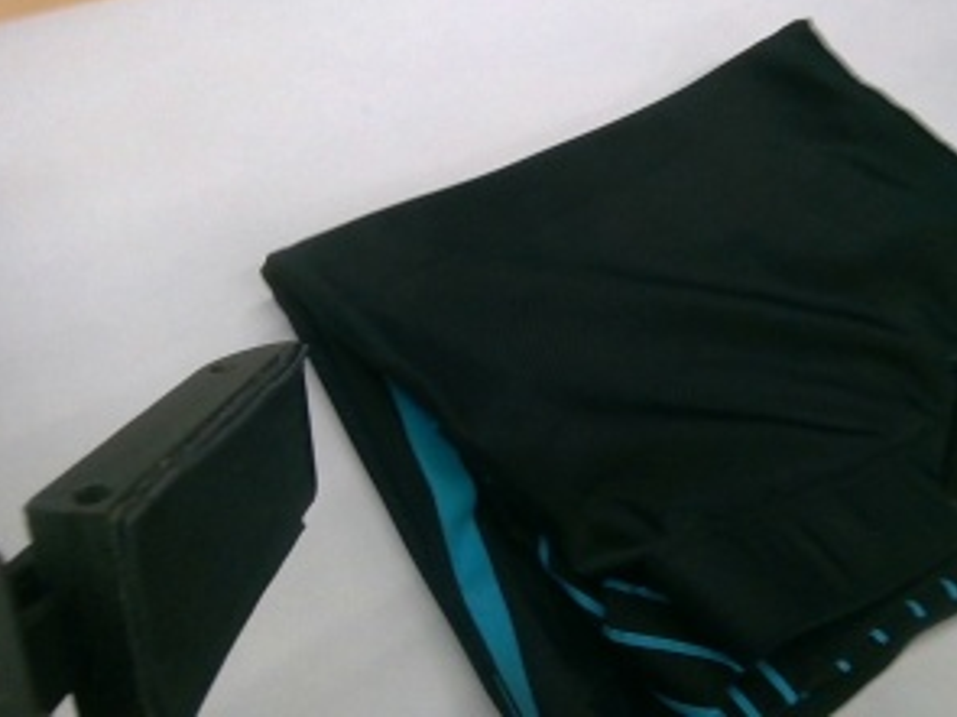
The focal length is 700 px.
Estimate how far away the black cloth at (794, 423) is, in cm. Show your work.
Real size ≈ 16.4 cm
Opposite edges: (631, 113), (907, 636)
Size in pixels = sqrt((907 - 631)^2 + (636 - 113)^2) = 591 px
Distance = focal length * real size / size in pixels = 700 * 16.4 / 591 = 19.4 cm
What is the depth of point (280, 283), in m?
0.179
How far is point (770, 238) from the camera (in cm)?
19.8
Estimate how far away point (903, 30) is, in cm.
30.1
